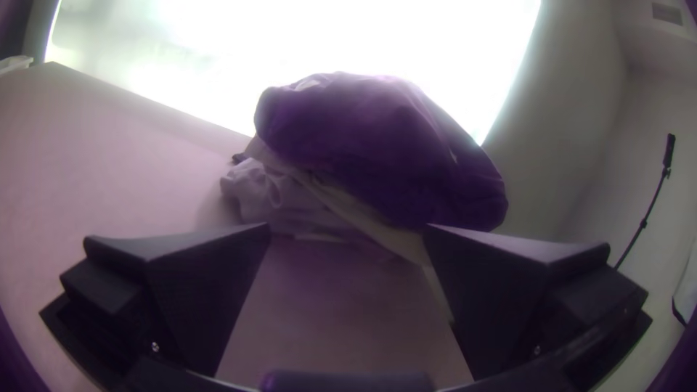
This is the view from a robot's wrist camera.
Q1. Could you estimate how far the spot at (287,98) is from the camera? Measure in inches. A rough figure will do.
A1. 10 in.

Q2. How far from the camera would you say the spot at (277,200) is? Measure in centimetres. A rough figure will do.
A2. The spot at (277,200) sits about 28 cm away.

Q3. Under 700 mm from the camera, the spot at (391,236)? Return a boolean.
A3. True

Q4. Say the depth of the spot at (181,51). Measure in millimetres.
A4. Estimated at 526 mm.

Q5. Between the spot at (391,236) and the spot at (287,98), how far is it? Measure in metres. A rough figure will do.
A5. Roughly 0.22 m.

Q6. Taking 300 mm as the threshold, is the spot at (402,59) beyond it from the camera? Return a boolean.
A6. True

